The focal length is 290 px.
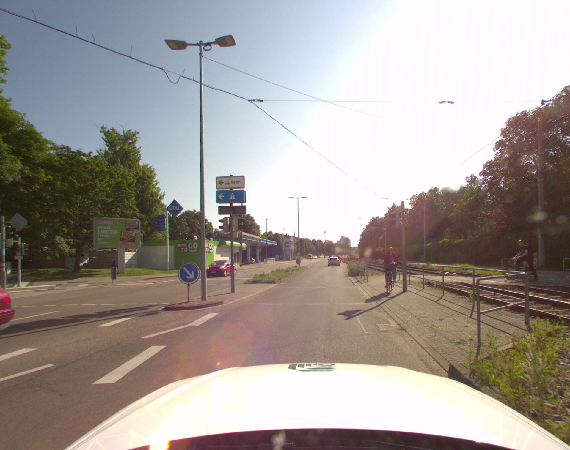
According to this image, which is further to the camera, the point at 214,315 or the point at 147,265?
the point at 147,265

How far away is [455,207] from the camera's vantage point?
1966 inches

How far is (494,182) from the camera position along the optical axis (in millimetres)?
37142

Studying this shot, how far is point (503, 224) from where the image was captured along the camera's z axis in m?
24.2

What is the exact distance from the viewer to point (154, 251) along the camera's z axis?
1478 inches

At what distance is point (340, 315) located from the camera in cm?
710

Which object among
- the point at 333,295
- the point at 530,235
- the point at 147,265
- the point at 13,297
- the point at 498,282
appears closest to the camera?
the point at 13,297

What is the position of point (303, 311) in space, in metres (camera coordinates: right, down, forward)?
(0.53, 2.35, 7.68)

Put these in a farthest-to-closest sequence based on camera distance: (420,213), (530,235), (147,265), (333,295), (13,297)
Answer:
(420,213), (147,265), (530,235), (333,295), (13,297)

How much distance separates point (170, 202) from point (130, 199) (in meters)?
4.01

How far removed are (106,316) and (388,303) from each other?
781 centimetres

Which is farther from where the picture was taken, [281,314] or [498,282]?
[498,282]

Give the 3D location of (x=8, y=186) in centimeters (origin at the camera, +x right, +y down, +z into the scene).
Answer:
(-2052, -267, 2379)

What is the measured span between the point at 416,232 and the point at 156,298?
5403 cm

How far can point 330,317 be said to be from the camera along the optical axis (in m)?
6.74

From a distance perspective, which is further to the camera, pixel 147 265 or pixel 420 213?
pixel 420 213

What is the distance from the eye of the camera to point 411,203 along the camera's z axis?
58.5m

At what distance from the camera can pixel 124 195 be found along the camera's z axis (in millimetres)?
30010

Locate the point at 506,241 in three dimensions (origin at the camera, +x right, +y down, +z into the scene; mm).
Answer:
(19278, 1403, 23451)

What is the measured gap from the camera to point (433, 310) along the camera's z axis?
6.86 metres

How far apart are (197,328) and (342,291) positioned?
727cm

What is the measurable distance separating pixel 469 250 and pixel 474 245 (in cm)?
144

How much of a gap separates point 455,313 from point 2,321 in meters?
9.23
